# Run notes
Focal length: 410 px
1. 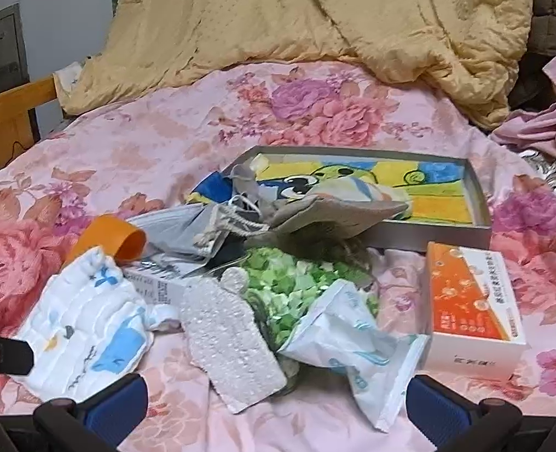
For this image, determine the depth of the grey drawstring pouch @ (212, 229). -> approximately 13.8 inches
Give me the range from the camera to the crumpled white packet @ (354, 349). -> approximately 9.6 inches
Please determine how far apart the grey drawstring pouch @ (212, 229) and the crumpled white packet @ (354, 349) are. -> approximately 6.6 inches
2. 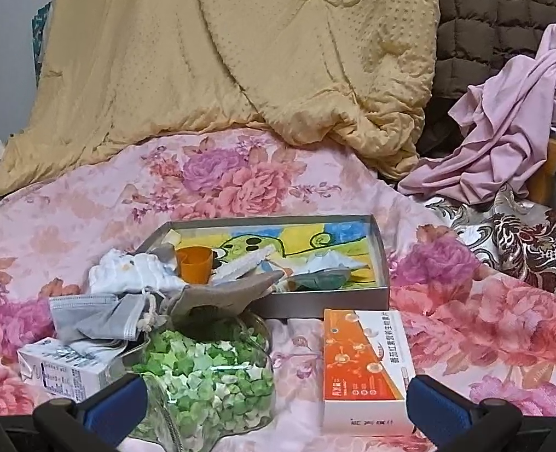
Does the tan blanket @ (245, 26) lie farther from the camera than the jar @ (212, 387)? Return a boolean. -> true
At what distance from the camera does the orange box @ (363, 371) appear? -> approximately 12.3 inches
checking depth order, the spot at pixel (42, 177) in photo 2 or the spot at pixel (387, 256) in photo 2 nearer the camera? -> the spot at pixel (387, 256) in photo 2
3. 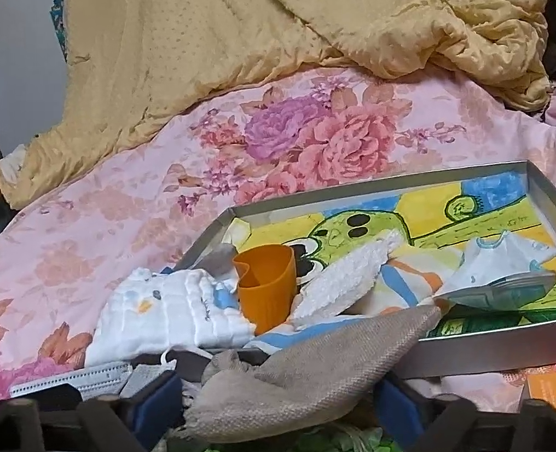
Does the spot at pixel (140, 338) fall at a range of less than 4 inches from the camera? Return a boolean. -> false
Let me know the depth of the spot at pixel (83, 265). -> approximately 17.2 inches
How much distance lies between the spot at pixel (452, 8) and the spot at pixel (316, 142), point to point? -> approximately 14.6 inches
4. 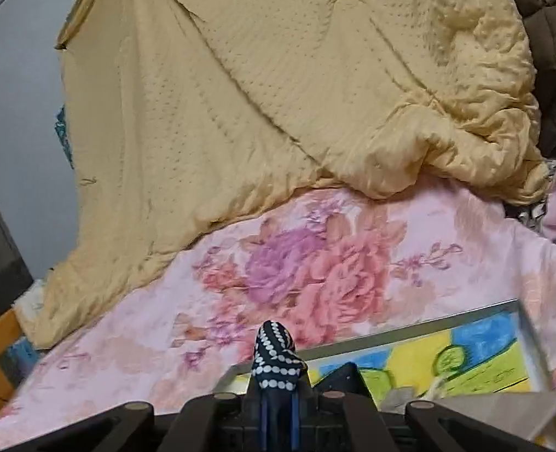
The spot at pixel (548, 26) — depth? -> approximately 17.5 inches
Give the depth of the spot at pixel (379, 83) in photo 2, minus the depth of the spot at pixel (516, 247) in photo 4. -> 16.5 inches
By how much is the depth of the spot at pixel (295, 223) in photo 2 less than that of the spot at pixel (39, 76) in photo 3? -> 20.1 inches
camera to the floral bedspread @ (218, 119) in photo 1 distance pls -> approximately 29.2 inches
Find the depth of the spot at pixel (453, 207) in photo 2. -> approximately 24.7 inches
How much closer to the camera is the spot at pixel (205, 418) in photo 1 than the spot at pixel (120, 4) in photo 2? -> 32.6 inches
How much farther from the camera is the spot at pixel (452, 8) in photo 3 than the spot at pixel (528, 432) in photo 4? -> 16.4 inches
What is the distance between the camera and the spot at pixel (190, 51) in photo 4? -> approximately 36.2 inches
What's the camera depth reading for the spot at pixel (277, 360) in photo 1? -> approximately 10.7 inches
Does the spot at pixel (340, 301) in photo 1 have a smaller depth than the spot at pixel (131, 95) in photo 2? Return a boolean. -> true
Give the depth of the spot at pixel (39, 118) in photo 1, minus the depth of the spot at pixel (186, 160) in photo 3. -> 35.2 inches
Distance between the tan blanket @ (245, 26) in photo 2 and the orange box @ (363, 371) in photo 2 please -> approximately 39.1 inches
